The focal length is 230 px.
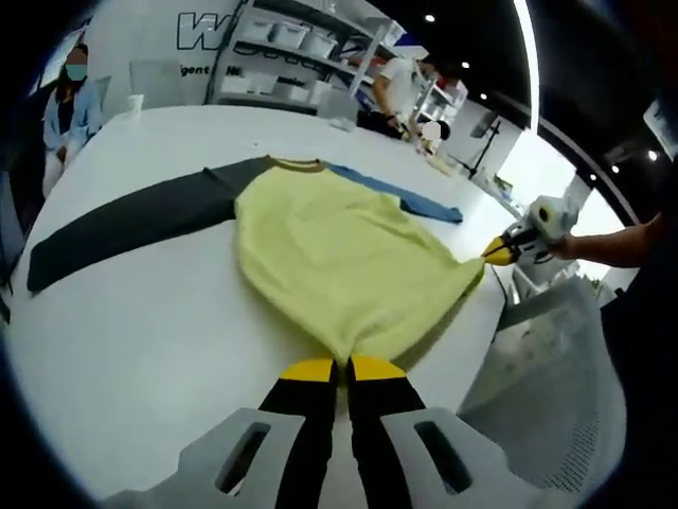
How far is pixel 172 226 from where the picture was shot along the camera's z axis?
0.638 ft

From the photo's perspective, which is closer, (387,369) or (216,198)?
(387,369)

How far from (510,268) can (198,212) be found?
70.7 cm

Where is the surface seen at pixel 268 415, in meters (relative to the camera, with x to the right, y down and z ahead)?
(-0.024, 0.051, 0.056)

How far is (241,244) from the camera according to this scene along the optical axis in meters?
0.206

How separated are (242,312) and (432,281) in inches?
8.90

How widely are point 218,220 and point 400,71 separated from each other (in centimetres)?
166.8

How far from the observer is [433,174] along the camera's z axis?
1.015m

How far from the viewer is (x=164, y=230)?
187 millimetres

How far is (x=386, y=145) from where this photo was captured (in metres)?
1.091

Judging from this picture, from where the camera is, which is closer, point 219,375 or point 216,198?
point 219,375

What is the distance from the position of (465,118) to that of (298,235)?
5.814 m

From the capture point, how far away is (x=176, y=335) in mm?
128

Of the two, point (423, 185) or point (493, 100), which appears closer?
point (423, 185)

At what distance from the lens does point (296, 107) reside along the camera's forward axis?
2244 millimetres

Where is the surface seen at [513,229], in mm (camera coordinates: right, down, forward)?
(295, -43, 307)

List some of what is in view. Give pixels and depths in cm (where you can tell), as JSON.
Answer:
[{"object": "white cup", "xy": [135, 103]}, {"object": "blue sleeve", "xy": [407, 196]}, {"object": "mesh chair", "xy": [551, 361]}, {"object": "yellow shirt", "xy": [339, 256], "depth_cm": 26.0}, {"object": "white table", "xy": [138, 329]}, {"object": "dark grey sleeve", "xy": [127, 223]}]

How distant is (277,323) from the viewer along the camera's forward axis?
0.570 feet
